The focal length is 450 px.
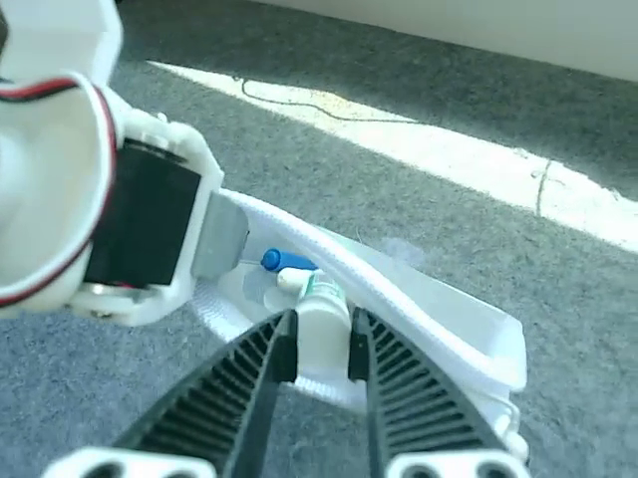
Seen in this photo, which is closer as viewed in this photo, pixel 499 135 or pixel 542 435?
pixel 542 435

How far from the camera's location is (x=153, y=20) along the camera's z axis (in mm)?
569

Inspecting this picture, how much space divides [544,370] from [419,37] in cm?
34.7

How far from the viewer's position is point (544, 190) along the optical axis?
1.142ft

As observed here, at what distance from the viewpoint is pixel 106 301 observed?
0.319ft

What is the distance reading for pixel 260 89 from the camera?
46.8cm

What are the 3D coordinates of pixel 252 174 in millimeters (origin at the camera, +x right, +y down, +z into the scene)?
(-71, -59, 410)

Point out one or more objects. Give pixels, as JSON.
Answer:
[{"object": "green-white tube", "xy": [321, 304]}]

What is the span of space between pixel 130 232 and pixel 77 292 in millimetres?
16

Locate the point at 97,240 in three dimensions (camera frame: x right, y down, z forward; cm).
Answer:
(-4.8, 0.0, 9.2)

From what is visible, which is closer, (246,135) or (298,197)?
(298,197)

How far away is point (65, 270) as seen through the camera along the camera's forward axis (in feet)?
0.285

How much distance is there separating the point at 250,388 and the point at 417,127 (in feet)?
1.137

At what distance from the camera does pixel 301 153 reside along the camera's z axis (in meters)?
0.413

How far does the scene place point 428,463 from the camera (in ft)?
0.238

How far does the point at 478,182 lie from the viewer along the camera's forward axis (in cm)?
36.2

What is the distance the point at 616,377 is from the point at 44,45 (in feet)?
1.054

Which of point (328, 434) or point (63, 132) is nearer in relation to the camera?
point (63, 132)
